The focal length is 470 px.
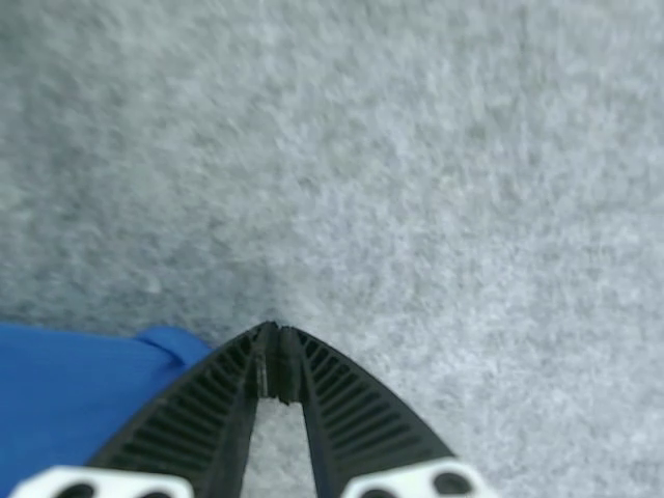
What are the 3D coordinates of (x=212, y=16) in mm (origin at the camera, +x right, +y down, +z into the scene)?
(-31, -63, 131)

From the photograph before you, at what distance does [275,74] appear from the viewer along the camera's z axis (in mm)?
131

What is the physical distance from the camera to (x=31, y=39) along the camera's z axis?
13.1 cm

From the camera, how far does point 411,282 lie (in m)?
0.131

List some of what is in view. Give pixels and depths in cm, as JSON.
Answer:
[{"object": "blue cloth", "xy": [72, 394], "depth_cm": 11.9}]

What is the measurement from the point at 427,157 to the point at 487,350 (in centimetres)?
5.6

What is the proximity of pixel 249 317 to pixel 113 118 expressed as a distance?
6.7 cm

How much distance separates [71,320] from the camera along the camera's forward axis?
0.130 metres

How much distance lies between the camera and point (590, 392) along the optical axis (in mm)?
131

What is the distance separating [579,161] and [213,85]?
0.341 feet

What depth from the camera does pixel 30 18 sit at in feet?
0.429

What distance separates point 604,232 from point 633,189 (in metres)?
0.015

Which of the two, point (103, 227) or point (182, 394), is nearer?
point (182, 394)

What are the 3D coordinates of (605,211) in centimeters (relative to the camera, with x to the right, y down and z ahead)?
(7.8, -0.9, 13.2)

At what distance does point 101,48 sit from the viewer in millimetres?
131

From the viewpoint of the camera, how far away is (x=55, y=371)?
118 millimetres

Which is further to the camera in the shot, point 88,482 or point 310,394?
point 310,394

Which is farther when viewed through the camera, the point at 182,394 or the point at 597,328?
the point at 597,328
